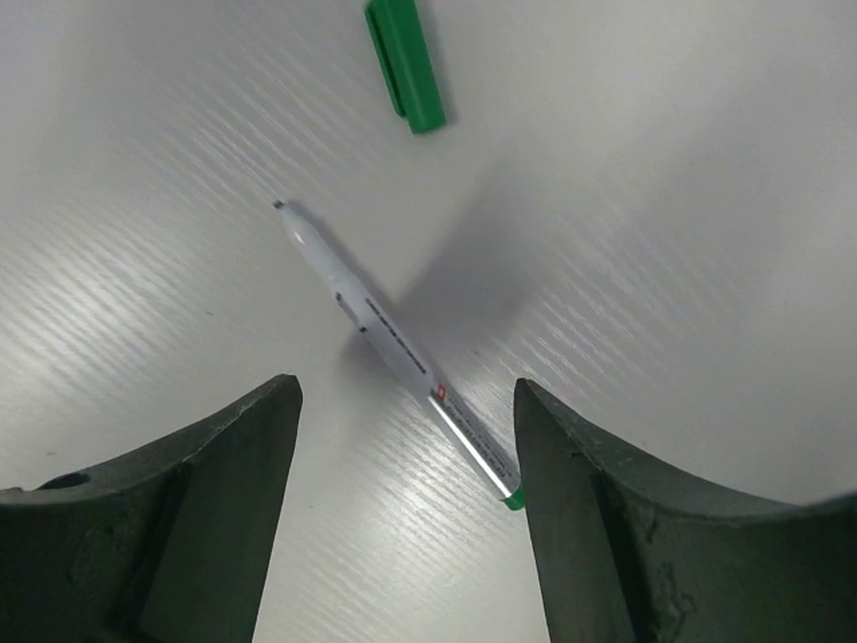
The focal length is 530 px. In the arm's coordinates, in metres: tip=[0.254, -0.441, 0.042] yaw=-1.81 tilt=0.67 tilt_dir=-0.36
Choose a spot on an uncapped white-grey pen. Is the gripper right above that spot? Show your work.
Uncapped white-grey pen: at (398, 350)
Spot straight below the gripper: (425, 366)
Gap right in the picture: about -0.009 m
Gap up in the picture: about 0.006 m
Picture right, in the arm's axes = (cos(yaw), sin(yaw)) = (cos(-1.81), sin(-1.81)) = (-0.237, -0.972)
Picture up, in the arm's axes = (-sin(yaw), cos(yaw)) = (0.972, -0.237)
Move = gap right * picture right + gap up * picture up = -0.009 * (-0.237, -0.972) + 0.006 * (0.972, -0.237) = (0.008, 0.007) m
New position = tip + move = (0.254, -0.441) + (0.008, 0.007) = (0.262, -0.434) m
Length of the move = sqrt(0.008^2 + 0.007^2) = 0.011 m
Lined up (within 0.02 m)? 0.011 < 0.02, so yes
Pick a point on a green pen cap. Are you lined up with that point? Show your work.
Green pen cap: at (406, 64)
Spot straight below the gripper: (425, 366)
Gap right in the picture: about -0.005 m
Gap up in the picture: about 0.090 m
Picture right, in the arm's axes = (cos(yaw), sin(yaw)) = (cos(-1.81), sin(-1.81)) = (-0.237, -0.972)
Picture up, in the arm's axes = (-sin(yaw), cos(yaw)) = (0.972, -0.237)
Move = gap right * picture right + gap up * picture up = -0.005 * (-0.237, -0.972) + 0.090 * (0.972, -0.237) = (0.089, -0.016) m
New position = tip + move = (0.254, -0.441) + (0.089, -0.016) = (0.343, -0.457) m
Length of the move = sqrt(0.089^2 + (-0.016)^2) = 0.090 m
Lined up (within 0.02 m)? 0.090 >= 0.02, so no
